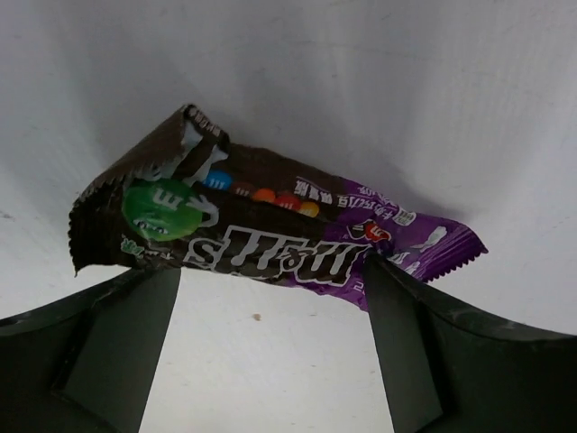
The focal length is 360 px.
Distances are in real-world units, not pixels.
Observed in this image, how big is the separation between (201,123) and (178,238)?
0.100 ft

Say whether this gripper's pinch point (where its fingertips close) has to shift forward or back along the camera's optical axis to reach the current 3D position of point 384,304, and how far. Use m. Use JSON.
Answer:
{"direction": "back", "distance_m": 0.035}

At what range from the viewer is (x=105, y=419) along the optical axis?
0.090 metres

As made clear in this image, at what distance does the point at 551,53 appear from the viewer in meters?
0.096

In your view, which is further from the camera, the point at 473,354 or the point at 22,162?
the point at 22,162

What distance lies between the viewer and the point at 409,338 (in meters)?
0.092

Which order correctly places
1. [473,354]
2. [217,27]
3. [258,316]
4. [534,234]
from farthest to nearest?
[258,316] > [534,234] > [217,27] > [473,354]

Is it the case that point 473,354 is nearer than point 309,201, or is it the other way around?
point 473,354

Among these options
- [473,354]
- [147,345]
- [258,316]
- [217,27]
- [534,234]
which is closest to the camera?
[473,354]

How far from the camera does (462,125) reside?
0.111 m

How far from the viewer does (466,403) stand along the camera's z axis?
0.217 ft

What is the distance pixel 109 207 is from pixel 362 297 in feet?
0.338

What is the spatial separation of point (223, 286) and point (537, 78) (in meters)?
0.141

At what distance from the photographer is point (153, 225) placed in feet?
0.294

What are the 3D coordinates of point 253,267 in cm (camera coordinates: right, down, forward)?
(-0.9, 1.5, 11.1)

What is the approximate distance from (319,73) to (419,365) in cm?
8.1

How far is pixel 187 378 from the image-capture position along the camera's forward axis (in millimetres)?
242

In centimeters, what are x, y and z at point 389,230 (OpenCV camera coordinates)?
(3.8, 0.4, 12.5)

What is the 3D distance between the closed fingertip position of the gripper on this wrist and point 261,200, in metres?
0.055

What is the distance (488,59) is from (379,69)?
0.030 metres

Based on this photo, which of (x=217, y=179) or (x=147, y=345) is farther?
(x=147, y=345)

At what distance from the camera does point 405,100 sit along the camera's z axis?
10.4 cm

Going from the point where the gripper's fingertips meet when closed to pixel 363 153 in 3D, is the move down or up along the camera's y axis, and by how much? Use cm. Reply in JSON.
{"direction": "up", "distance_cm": 3.9}

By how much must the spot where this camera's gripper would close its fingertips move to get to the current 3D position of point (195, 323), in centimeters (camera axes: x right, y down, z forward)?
(-4.1, 3.9, 4.1)

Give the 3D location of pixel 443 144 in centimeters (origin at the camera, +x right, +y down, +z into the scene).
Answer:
(5.3, -2.5, 11.5)

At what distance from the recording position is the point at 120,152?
115 millimetres

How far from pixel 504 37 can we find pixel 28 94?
13.2cm
